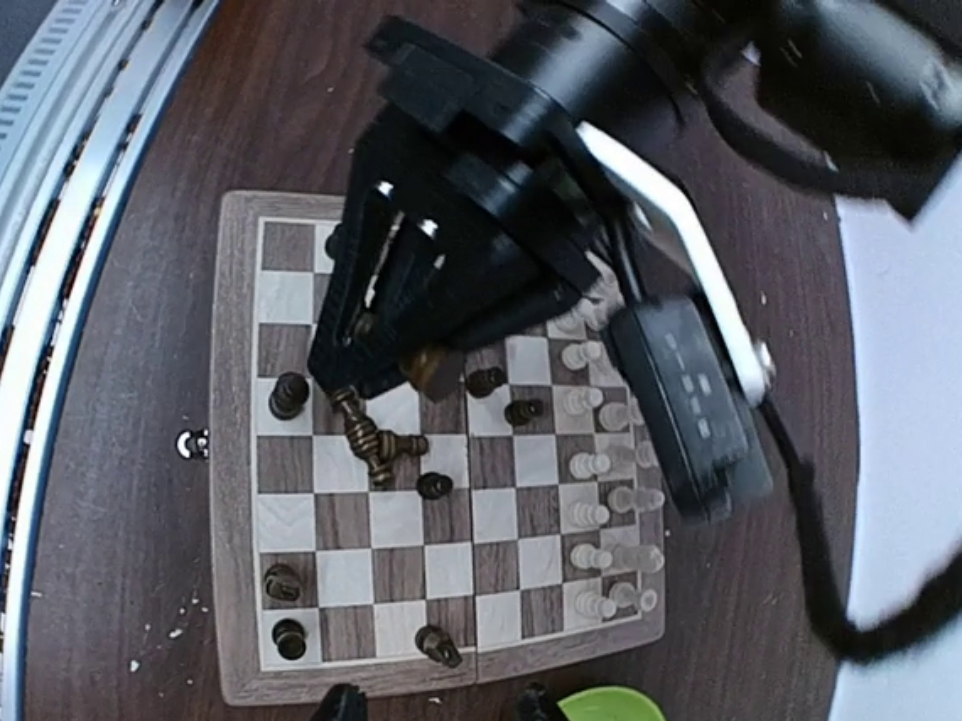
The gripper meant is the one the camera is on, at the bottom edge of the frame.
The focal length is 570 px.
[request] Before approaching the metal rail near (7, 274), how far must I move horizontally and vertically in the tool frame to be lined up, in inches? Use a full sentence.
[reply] The alignment correction needed for the metal rail near (7, 274) in the gripper's own frame is 10.1in left and 1.8in up.
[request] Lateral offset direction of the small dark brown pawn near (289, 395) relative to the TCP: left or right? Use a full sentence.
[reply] Relative to my fingers, the small dark brown pawn near (289, 395) is on my left.
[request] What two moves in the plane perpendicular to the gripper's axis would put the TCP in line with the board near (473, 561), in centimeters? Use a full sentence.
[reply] The alignment correction needed for the board near (473, 561) in the gripper frame is 2.2cm right and 12.3cm down.
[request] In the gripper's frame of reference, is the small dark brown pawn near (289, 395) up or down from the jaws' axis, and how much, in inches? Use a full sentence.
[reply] In the gripper's frame, the vertical correction needed to align with the small dark brown pawn near (289, 395) is 0.9in down.
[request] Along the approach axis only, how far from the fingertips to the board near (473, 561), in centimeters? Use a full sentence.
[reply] The remaining forward travel before the fingers are even with the board near (473, 561) is 19.0cm.
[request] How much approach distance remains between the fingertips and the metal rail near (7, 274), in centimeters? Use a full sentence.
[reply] Moving straight along its axis, the tool tip reaches the level of the metal rail near (7, 274) after 21.9cm.
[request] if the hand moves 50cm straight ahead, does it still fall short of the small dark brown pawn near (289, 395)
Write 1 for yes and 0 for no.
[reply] 0
